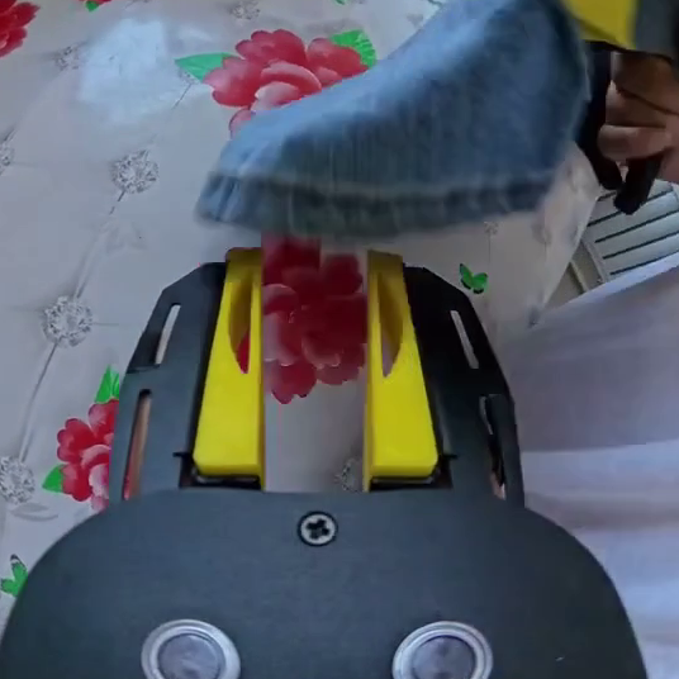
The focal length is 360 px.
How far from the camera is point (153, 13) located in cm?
22.7

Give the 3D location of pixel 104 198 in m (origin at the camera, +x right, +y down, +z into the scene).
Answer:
(-0.173, -0.095, 0.213)

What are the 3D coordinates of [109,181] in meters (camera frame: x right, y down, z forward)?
(-0.173, -0.109, 0.214)

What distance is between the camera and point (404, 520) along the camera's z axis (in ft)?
0.183

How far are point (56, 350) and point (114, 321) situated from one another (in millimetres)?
47

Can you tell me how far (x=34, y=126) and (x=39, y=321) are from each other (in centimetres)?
15.9

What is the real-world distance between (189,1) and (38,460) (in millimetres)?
448

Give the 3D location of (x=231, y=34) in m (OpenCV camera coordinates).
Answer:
(-0.111, -0.301, 0.262)

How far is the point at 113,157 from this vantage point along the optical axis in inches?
8.47

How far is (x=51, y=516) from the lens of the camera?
0.183 meters

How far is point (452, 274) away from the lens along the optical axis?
0.343 m

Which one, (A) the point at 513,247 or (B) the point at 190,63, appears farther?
(A) the point at 513,247

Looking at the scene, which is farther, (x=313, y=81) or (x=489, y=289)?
(x=489, y=289)

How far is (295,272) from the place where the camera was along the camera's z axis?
0.277 m

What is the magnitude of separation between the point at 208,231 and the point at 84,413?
0.517ft

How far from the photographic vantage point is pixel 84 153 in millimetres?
205

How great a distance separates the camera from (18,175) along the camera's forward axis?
181mm

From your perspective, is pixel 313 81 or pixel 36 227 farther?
pixel 313 81

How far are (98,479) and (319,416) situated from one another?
0.164 meters

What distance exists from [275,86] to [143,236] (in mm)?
194

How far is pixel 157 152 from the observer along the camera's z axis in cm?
23.1
